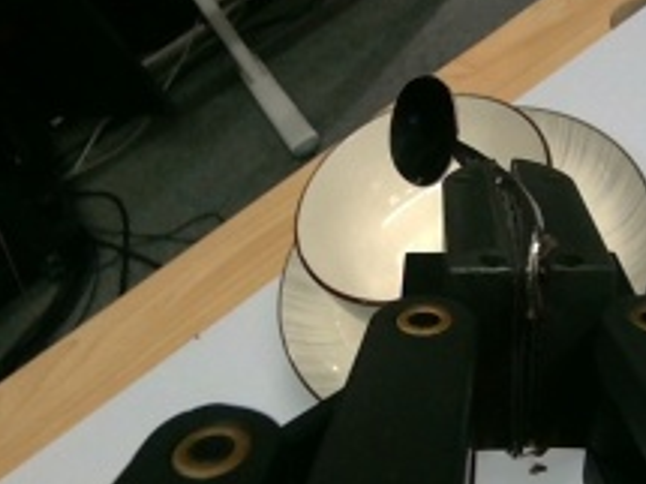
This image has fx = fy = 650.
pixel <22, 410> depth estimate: 17.6 inches
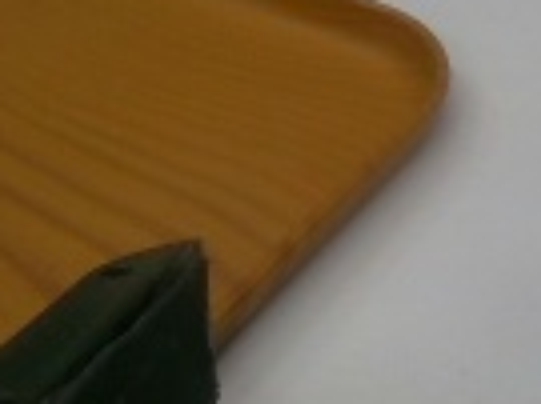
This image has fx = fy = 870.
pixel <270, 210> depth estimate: 8.1 inches
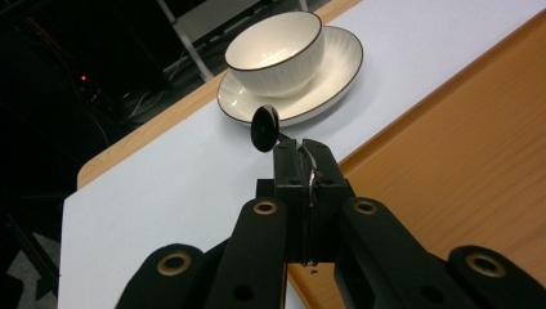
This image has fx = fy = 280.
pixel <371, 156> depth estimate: 9.8 inches
